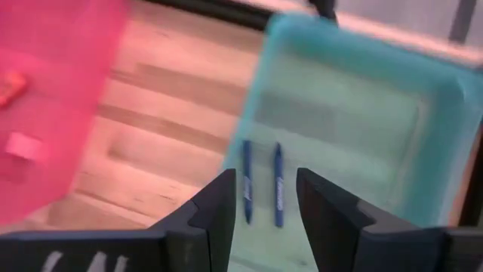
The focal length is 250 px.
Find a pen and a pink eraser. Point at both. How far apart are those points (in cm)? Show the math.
Pen: at (279, 162), depth ~ 26.5 cm
Pink eraser: at (24, 146), depth ~ 27.1 cm
Difference in the image plane ~ 28.5 cm
Depth difference = 27.1 - 26.5 = 0.6 cm
Straight-line distance = sqrt(difference in the image plane**2 + depth difference**2) = sqrt(28.5**2 + 0.6**2) = 28.5 cm
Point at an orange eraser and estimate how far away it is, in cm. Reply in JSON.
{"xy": [12, 80], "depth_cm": 28.1}
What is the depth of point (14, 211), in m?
0.276
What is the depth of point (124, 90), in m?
0.277
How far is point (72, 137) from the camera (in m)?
0.275
